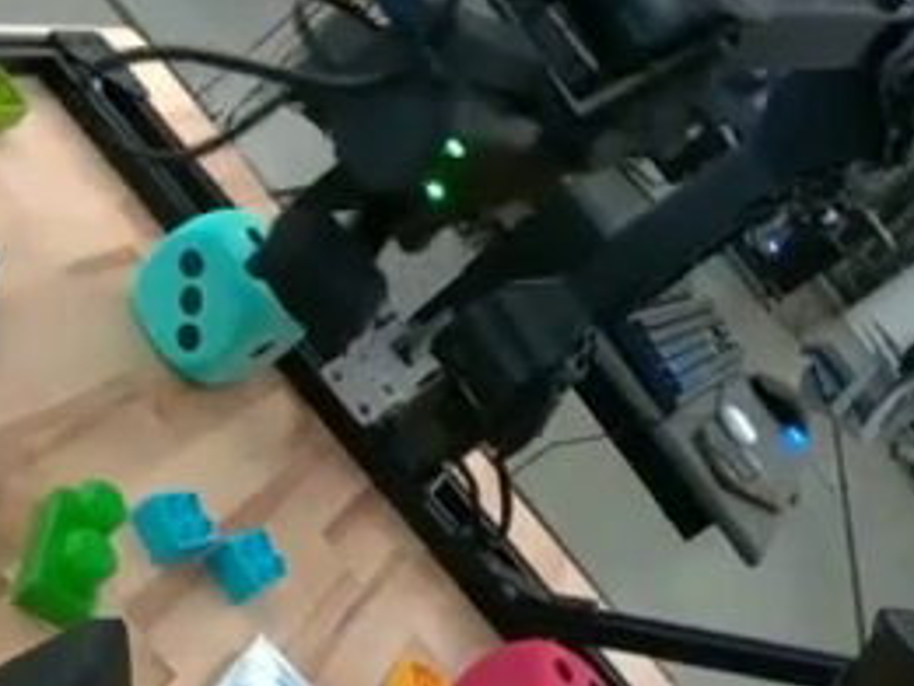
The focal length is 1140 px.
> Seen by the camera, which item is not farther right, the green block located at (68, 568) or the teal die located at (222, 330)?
the green block
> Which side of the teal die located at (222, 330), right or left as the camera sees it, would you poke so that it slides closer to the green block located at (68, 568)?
right
